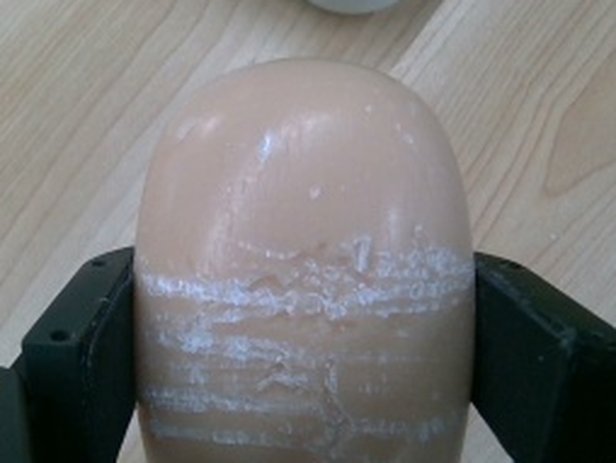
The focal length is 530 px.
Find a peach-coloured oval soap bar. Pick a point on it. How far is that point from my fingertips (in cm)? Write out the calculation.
Where the fingertips would meet: at (290, 314), depth: about 11.4 cm
Peach-coloured oval soap bar: at (304, 260), depth: about 7.0 cm
Ahead = object depth - fingertip depth = 7.0 - 11.4 = -4.4 cm
Right of the fingertips: about -0.2 cm
Down from the fingertips: about -1.0 cm
Total distance = sqrt(ahead^2 + right^2 + down^2) = sqrt((-4.4)^2 + (-0.2)^2 + (-1.0)^2) = 4.5 cm
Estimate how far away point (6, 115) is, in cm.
17.0
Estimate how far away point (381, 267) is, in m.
0.070
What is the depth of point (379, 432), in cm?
7.2
